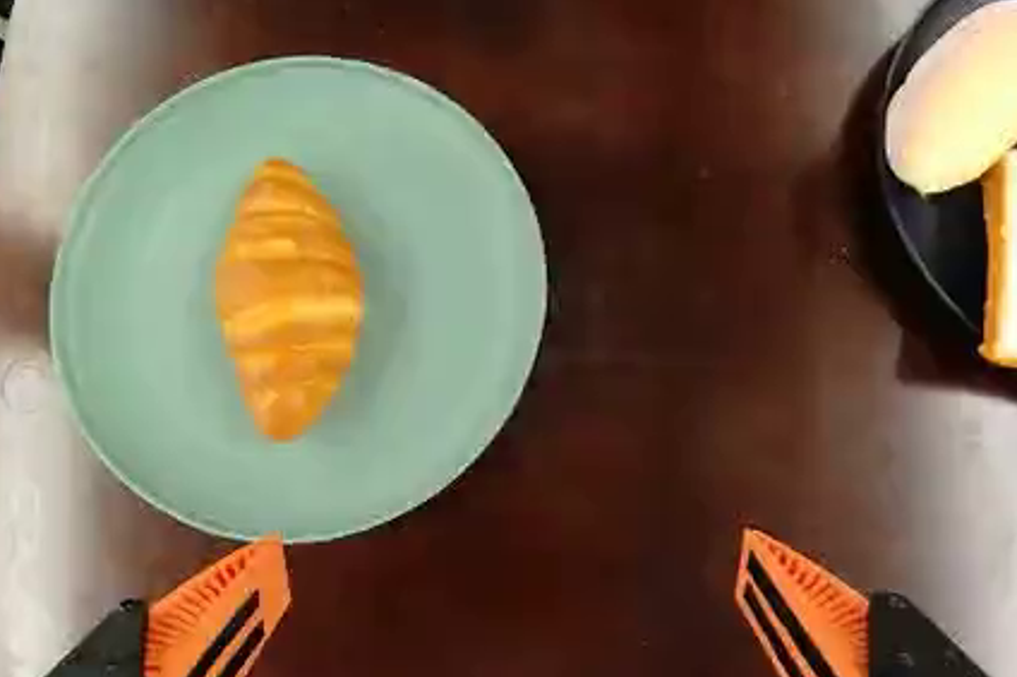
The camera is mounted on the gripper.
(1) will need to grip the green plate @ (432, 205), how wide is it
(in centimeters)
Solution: about 25.8 cm
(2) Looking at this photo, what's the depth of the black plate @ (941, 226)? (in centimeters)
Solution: about 29.5 cm
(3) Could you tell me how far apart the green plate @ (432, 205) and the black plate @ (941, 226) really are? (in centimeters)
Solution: about 26.6 cm
